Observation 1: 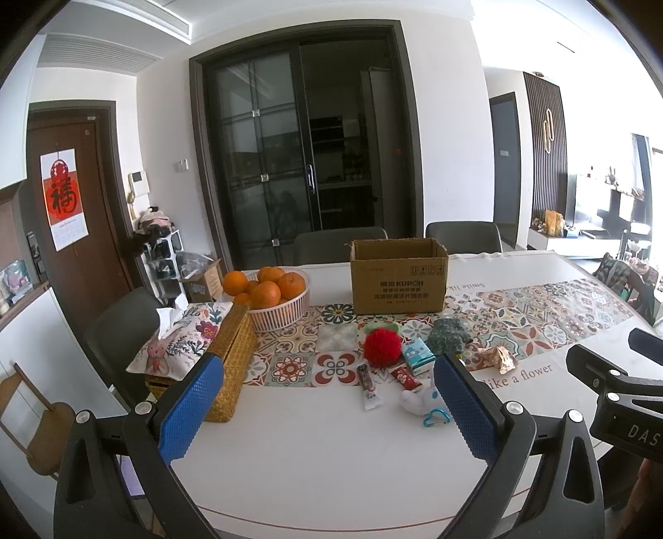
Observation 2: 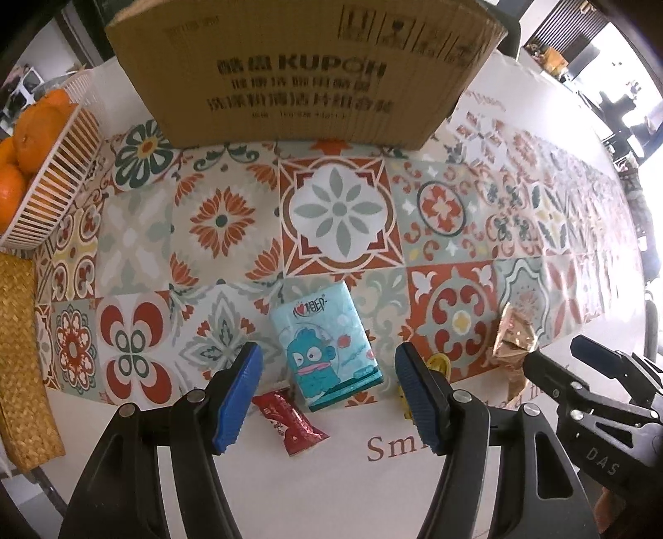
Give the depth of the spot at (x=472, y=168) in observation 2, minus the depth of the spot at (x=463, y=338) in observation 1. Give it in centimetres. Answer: -24.8 cm.
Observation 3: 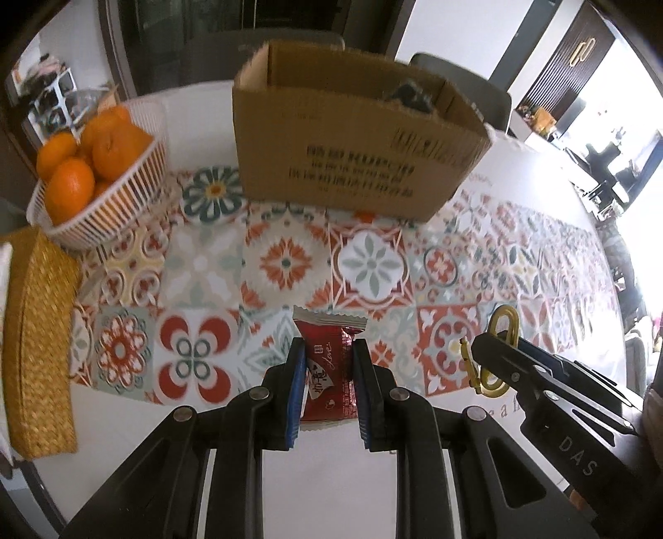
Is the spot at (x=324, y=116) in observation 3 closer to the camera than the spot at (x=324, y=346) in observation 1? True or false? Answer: True.
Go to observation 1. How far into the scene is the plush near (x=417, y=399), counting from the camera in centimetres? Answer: Around 35.7 cm.
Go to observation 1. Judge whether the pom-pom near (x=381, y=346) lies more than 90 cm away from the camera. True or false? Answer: False.
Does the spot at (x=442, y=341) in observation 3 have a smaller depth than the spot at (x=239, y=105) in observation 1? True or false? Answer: True.
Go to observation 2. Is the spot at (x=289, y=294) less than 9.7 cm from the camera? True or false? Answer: False.
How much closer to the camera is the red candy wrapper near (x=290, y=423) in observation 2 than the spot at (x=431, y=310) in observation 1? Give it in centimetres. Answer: 45.2 cm.
